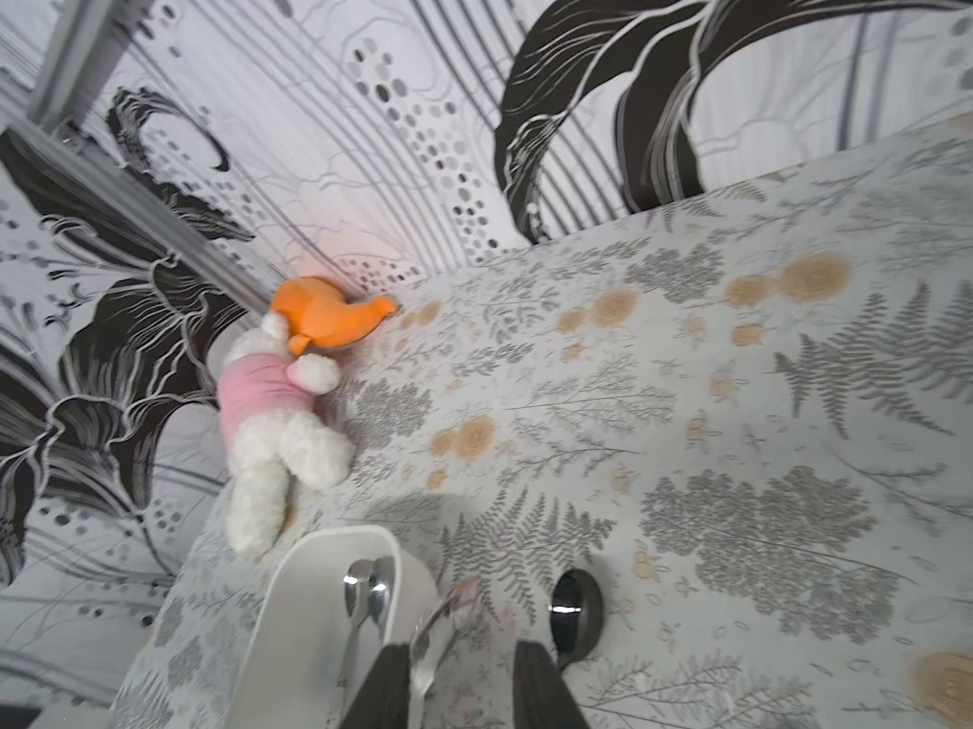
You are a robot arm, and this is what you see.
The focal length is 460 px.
Operator: Left or right: which way must the jaws travel to line up with the spoon seen at (578,596)? Return JSON.
Robot: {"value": "right"}
Operator: How far ahead, along the approach direction, is the spoon seen at (578,596) from the gripper fingers, in centimeters? Return JSON.
Robot: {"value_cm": 14.6}
